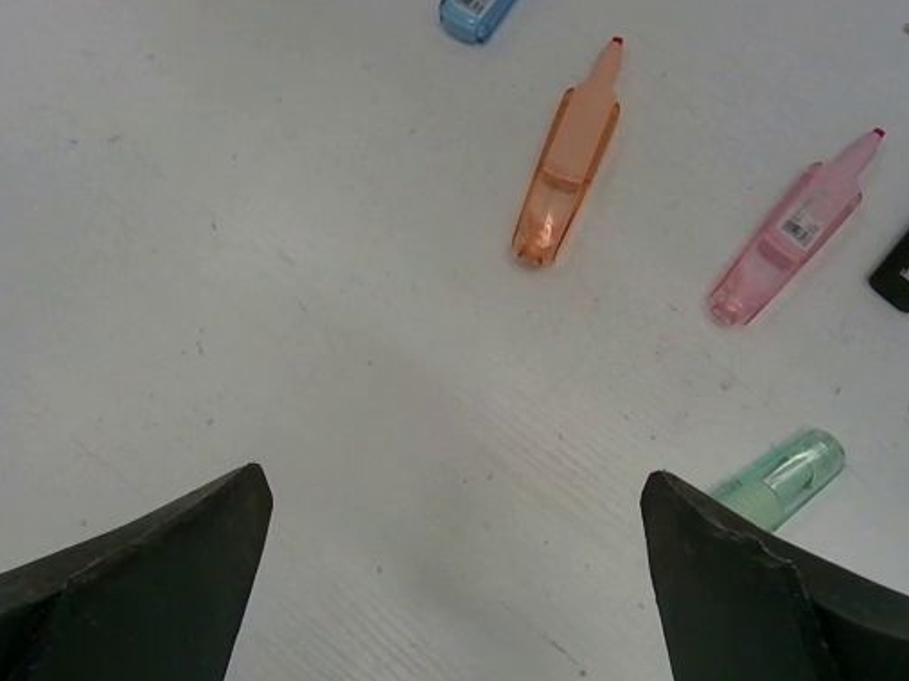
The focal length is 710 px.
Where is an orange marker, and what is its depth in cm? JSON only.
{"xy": [584, 123], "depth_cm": 30.8}
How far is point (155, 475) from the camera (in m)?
0.295
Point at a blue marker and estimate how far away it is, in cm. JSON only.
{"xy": [489, 6], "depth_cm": 31.9}
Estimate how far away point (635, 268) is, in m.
0.307
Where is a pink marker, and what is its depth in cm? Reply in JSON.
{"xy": [825, 194], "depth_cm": 30.0}
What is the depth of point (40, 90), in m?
0.330
